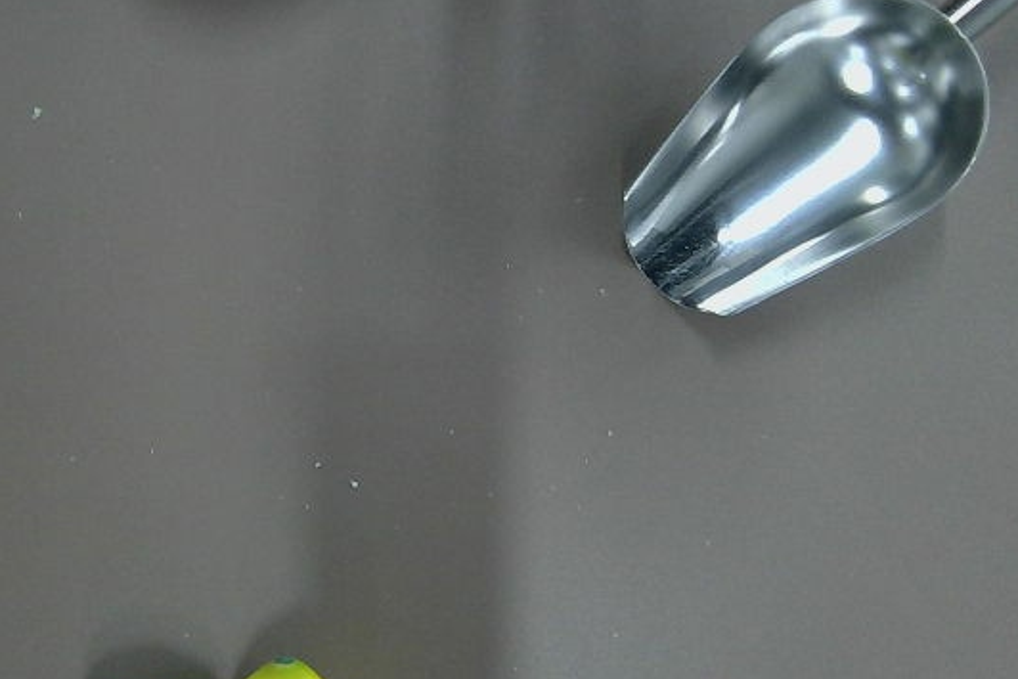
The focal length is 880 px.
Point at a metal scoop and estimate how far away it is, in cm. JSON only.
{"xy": [842, 123], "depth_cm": 36.2}
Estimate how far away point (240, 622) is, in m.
0.41
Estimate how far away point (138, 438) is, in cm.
42.6
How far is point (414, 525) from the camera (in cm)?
40.1
